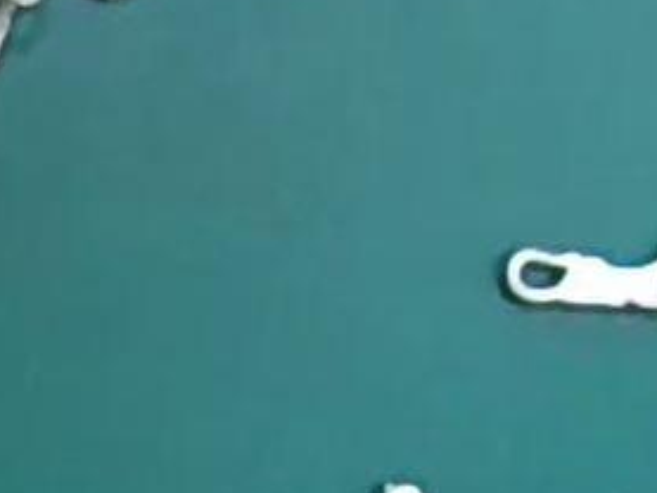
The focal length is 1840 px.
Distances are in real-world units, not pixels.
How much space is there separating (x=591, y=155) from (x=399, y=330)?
0.03m

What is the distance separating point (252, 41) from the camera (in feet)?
0.74

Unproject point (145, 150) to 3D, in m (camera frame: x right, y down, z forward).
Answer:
(-0.022, -0.012, 0.223)

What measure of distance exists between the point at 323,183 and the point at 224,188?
1.3 centimetres

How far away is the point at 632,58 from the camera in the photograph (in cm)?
23.8

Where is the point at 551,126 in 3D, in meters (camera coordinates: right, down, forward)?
(0.028, -0.015, 0.235)

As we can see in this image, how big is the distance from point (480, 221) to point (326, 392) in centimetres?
2.9

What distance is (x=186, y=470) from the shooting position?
0.732 feet

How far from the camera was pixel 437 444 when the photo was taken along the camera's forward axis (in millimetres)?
230

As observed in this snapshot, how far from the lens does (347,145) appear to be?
229 millimetres

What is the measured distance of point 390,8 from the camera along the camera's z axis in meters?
0.23

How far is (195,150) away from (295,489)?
0.04 meters

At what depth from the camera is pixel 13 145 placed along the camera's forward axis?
0.22m

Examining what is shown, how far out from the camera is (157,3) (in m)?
0.22

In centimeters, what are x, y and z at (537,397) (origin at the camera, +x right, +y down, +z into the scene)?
(2.6, 1.9, 23.3)

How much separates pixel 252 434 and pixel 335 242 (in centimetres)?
2.6

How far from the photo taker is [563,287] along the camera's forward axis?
0.23 metres
